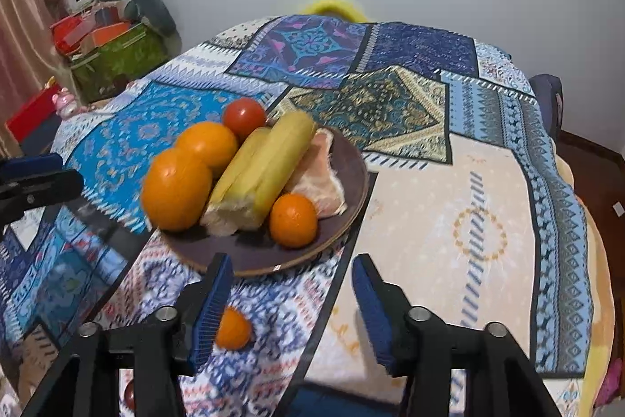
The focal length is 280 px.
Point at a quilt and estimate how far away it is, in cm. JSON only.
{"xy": [455, 201], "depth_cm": 21.3}
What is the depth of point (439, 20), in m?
0.91
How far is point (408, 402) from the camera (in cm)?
4.4
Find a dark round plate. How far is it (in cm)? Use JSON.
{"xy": [343, 210], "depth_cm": 20.7}
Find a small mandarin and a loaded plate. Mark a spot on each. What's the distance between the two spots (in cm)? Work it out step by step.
Small mandarin: at (293, 220), depth ~ 17.9 cm
Loaded plate: at (253, 255), depth ~ 19.6 cm
Offset across the image ~ 4.0 cm
Depth offset = 19.6 - 17.9 = 1.7 cm
Distance = sqrt(offset across the image**2 + depth offset**2) = sqrt(4.0**2 + 1.7**2) = 4.3 cm
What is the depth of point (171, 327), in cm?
6.9
